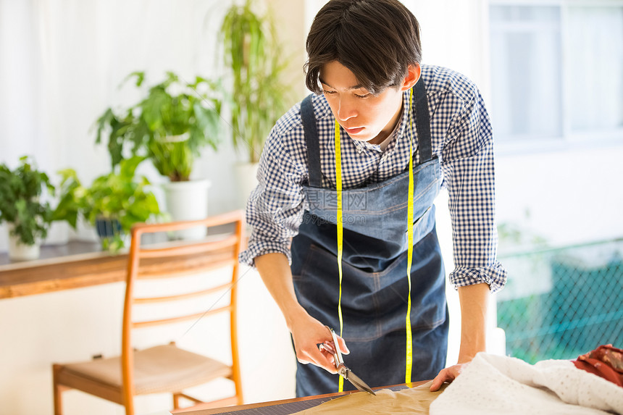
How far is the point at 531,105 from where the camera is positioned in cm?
318

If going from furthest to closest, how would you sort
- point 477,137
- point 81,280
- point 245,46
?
point 245,46, point 81,280, point 477,137

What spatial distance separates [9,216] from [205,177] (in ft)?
2.62

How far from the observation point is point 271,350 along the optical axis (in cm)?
222

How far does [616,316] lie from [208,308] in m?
2.21

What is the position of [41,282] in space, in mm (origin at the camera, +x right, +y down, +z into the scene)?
(-727, 203, 1716)

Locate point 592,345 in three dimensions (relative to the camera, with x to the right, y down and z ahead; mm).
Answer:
(1380, 677, 3129)

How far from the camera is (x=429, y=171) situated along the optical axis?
113 centimetres

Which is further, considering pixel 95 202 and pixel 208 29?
pixel 208 29

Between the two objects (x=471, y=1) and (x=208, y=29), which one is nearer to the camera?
(x=471, y=1)

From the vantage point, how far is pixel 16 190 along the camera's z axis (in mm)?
1937

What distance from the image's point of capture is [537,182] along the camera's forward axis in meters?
3.11

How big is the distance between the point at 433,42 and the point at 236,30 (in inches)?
31.1

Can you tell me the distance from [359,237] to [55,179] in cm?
145

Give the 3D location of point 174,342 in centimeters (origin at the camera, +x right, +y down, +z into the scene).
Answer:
(-43, 42, 199)

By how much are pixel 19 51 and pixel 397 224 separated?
161 centimetres

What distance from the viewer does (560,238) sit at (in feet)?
10.5

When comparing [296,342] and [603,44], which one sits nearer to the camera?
[296,342]

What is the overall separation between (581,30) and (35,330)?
2856 mm

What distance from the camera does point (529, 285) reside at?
123 inches

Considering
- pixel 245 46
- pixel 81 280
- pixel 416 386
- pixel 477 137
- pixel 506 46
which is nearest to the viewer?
pixel 416 386

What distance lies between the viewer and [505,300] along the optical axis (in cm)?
316

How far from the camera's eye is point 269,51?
95.4 inches
